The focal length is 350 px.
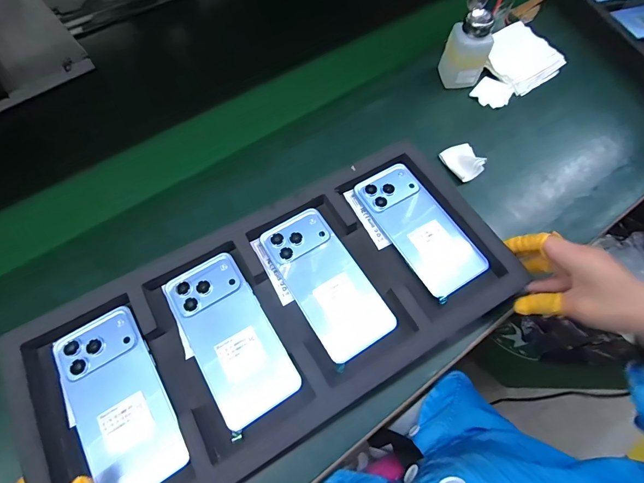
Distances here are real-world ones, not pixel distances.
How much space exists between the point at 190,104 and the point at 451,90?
3.000 ft

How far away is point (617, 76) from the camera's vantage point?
556mm

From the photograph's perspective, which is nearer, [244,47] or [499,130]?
[499,130]

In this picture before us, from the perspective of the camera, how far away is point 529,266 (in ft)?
1.280

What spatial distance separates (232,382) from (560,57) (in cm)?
66.0

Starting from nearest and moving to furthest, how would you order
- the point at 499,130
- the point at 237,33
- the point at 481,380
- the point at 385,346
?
the point at 385,346, the point at 499,130, the point at 481,380, the point at 237,33

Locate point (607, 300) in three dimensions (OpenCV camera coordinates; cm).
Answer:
(25.0, 5.2, 30.6)

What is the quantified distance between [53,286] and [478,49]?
0.641 metres

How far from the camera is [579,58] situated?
565 mm

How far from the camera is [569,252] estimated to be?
1.083ft

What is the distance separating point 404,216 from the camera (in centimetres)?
40.1

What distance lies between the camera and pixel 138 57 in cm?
101.8

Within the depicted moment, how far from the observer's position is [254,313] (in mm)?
356

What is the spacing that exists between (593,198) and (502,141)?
0.139 meters

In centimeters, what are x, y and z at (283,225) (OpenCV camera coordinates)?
(-4.3, -1.8, 39.7)

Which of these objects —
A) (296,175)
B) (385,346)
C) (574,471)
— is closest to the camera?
(574,471)

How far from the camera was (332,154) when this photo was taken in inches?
19.53

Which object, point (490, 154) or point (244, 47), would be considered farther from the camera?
point (244, 47)

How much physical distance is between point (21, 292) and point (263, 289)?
290mm

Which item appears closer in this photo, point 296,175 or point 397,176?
point 397,176

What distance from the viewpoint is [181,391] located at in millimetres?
325

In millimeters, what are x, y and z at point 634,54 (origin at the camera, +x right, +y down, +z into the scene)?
(489, -292, 545)

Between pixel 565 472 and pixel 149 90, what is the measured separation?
1.248 meters
